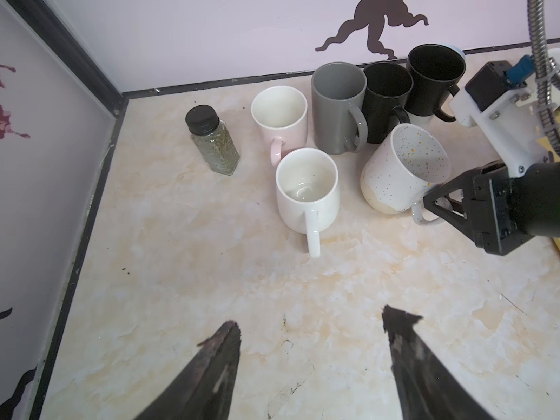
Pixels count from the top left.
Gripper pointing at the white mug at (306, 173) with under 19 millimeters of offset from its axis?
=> No
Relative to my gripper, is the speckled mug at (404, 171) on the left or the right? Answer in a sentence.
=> To reach the speckled mug at (404, 171), the hand has to go right.
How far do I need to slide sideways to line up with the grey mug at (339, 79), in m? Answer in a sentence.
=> Centering the tool tip on the grey mug at (339, 79) calls for a sideways translation of 0.048 meters to the right.
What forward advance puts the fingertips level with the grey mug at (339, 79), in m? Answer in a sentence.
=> Only counting the approach direction, the grey mug at (339, 79) is forward of the fingertip plane by 0.350 meters.
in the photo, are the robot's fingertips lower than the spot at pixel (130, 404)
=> No.
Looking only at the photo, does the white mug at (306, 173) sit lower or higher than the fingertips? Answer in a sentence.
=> The white mug at (306, 173) is higher in the photo.
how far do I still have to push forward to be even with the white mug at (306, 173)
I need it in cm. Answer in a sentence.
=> For the fingertips to be even with the white mug at (306, 173), the arm must advance 28.2 centimeters.
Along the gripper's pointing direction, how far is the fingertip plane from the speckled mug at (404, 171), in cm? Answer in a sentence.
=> Along where the gripper points, the separation between its tips and the speckled mug at (404, 171) is 19.2 centimeters.
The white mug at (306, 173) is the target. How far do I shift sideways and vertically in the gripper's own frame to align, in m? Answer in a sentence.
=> The alignment correction needed for the white mug at (306, 173) in the end effector's frame is 0.004 meters to the left and 0.041 meters down.
